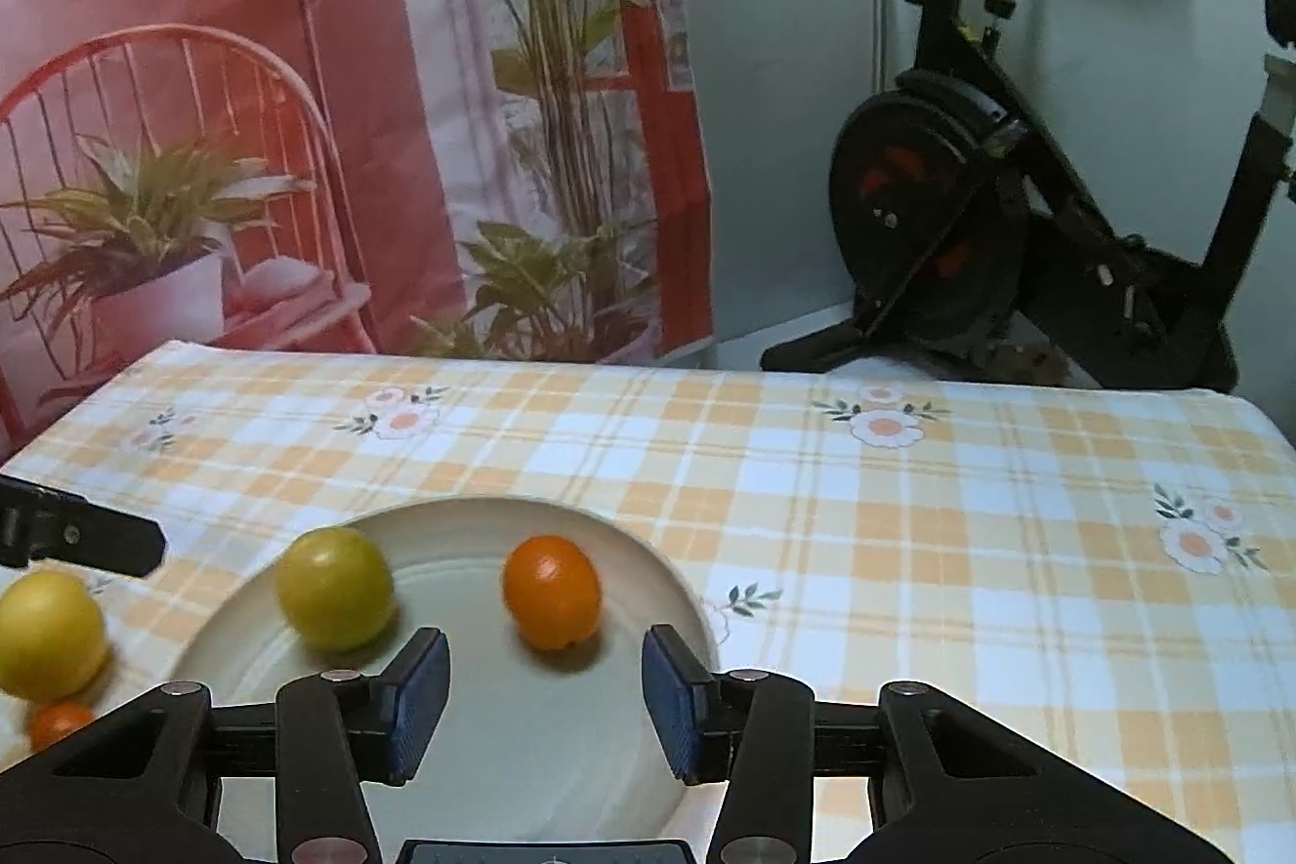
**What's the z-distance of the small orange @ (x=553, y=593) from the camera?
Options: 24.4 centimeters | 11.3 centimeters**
24.4 centimeters

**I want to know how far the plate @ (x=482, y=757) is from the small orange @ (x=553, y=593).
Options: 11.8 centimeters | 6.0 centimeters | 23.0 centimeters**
6.0 centimeters

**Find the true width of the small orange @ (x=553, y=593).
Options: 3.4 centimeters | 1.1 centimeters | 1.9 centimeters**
3.4 centimeters

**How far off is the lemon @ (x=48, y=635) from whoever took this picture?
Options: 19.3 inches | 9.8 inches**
9.8 inches

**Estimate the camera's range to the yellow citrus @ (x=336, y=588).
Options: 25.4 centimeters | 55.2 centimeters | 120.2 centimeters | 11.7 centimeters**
25.4 centimeters

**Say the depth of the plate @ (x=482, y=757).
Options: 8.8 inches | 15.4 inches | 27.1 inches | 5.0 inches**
8.8 inches

